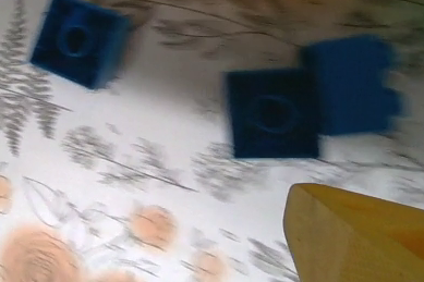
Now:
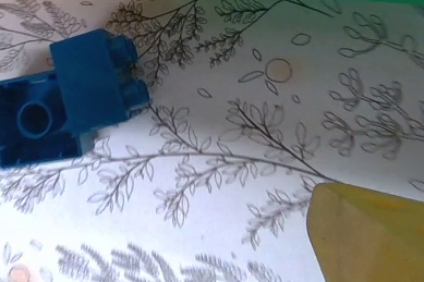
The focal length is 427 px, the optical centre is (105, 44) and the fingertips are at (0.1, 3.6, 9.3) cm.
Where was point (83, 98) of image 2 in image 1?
[350, 104]
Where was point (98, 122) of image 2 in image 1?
[357, 129]
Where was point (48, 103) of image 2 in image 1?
[294, 102]
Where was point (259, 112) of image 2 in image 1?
out of view
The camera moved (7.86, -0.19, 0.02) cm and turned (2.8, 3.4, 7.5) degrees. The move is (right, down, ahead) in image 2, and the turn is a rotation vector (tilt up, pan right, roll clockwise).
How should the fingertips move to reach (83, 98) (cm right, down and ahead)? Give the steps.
Match in image 1: (350, 104)
Lens distortion: small
Without the rotation = (350, 104) rotated by (-2.8, -3.4, -7.5) degrees = (326, 93)
Shift in x = 326 - 83 = 243 px
Pixels from centre = 326 - 105 = 221 px
Depth = (focal length * move right - pixels from centre * move ahead) / shift = (427 * 7.86 - 221 * 0.02) / 243 = (3356.22 - 4.42) / 243 = 3351.8 / 243 = 13.8 cm
Right of the camera = (x - centre x) * depth / focal length = (83 - 105) * 13.8 / 427 = -0.7 cm
Down from the camera = (y - centre y) * depth / focal length = (98 - 44) * 13.8 / 427 = 1.7 cm
Offset = (right, down, depth) - fingertips = (-0.7, 1.7, 13.8) - (0.1, 3.6, 9.3) = (-0.8, -1.9, 4.5) cm
Between the fingers? no
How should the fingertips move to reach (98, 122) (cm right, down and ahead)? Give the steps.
Match in image 1: (357, 129)
Lens distortion: small
Without the rotation = (357, 129) rotated by (-2.8, -3.4, -7.5) degrees = (336, 116)
Shift in x = 336 - 98 = 238 px
Pixels from centre = 336 - 105 = 231 px
Depth = (focal length * move right - pixels from centre * move ahead) / shift = (427 * 7.86 - 231 * 0.02) / 238 = (3356.22 - 4.62) / 238 = 3351.6 / 238 = 14.1 cm
Right of the camera = (x - centre x) * depth / focal length = (98 - 105) * 14.1 / 427 = -0.2 cm
Down from the camera = (y - centre y) * depth / focal length = (122 - 44) * 14.1 / 427 = 2.6 cm
Offset = (right, down, depth) - fingertips = (-0.2, 2.6, 14.1) - (0.1, 3.6, 9.3) = (-0.3, -1.0, 4.8) cm
Between the fingers? no
